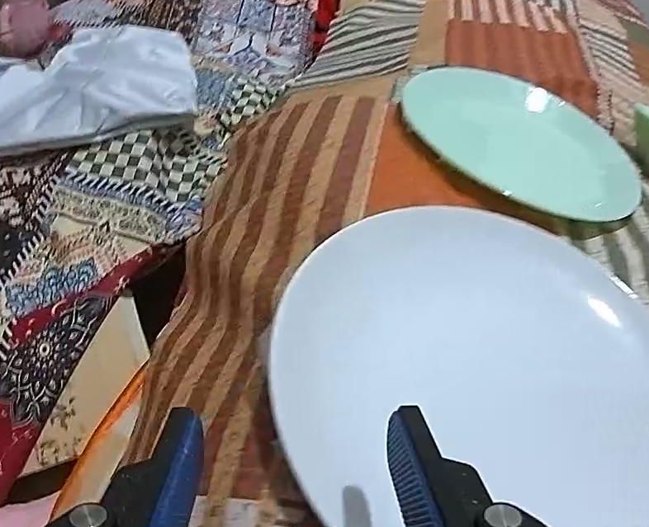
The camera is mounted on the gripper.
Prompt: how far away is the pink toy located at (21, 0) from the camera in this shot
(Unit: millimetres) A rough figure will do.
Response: 687 mm

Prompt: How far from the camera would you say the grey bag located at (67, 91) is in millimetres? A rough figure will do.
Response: 567 mm

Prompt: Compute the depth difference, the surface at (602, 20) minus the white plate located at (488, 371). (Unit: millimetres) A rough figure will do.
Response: 417 mm

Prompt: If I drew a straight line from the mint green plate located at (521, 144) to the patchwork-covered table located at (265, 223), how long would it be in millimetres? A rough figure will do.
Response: 197 mm

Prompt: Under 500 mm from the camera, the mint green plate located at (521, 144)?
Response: Yes

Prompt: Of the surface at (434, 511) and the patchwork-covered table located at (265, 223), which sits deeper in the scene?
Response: The patchwork-covered table located at (265, 223)

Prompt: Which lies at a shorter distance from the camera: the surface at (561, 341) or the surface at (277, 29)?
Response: The surface at (561, 341)

